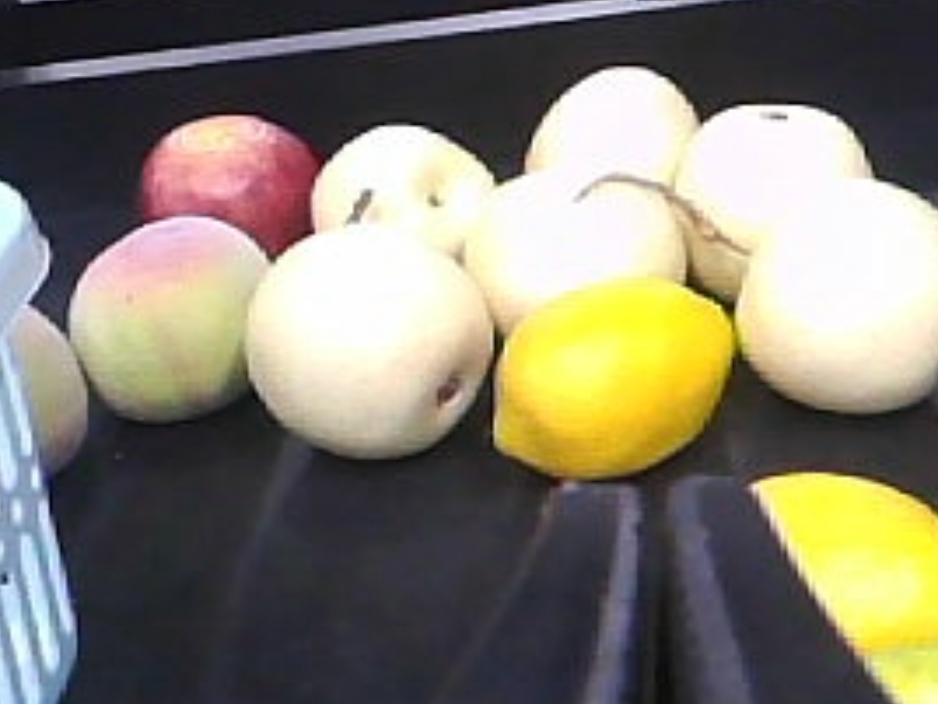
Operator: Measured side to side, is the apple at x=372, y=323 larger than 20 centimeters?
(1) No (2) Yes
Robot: (1)
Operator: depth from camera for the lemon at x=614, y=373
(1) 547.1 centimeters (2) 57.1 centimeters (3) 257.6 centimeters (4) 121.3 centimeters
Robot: (2)
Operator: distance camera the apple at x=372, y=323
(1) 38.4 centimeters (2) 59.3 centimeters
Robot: (2)
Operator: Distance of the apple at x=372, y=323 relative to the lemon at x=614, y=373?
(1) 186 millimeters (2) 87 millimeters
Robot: (2)
